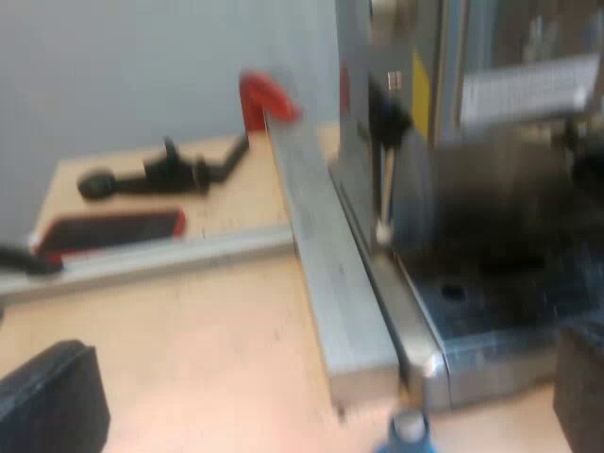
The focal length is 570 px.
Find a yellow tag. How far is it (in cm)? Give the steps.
Position in the image: (420, 108)
Endpoints: (421, 59), (421, 133)
Apparent size = 133 - 59 = 74 px
Physical size: about 3.7 cm
Depth = focal length * physical size / apparent size = 570 * 3.7 / 74 = 28.5 cm
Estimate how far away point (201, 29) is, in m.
0.77
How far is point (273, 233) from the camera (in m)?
0.56
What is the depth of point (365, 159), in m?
0.47
